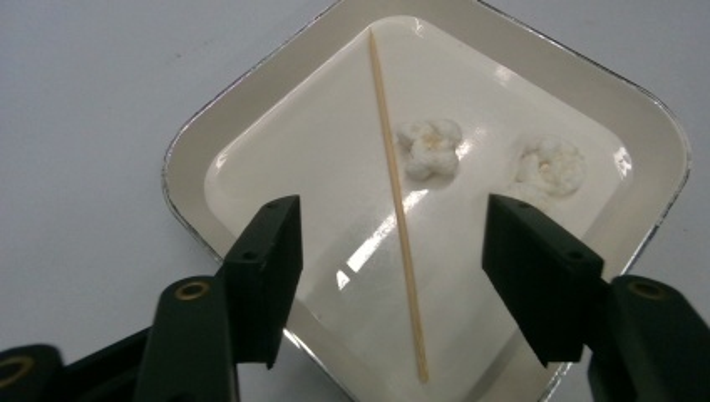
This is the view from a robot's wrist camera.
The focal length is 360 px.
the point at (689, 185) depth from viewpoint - 5.5 in
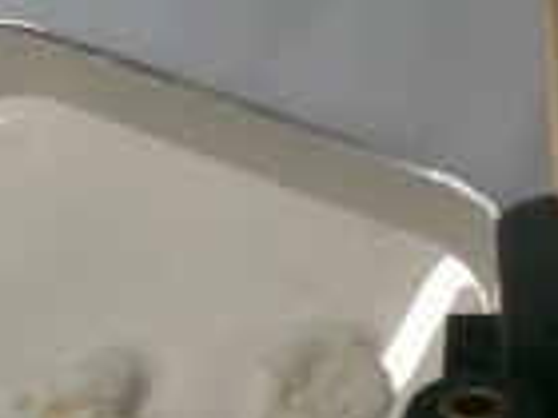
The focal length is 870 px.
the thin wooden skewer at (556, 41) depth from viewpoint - 7.1 in
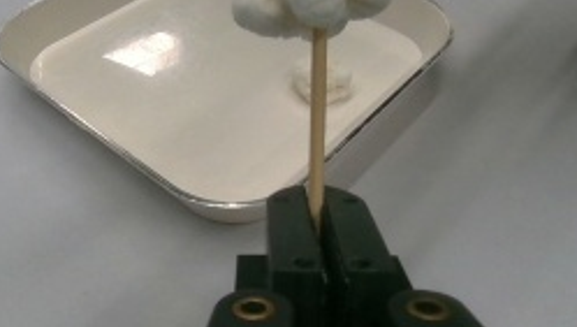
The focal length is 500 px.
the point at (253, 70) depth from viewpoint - 8.6 in
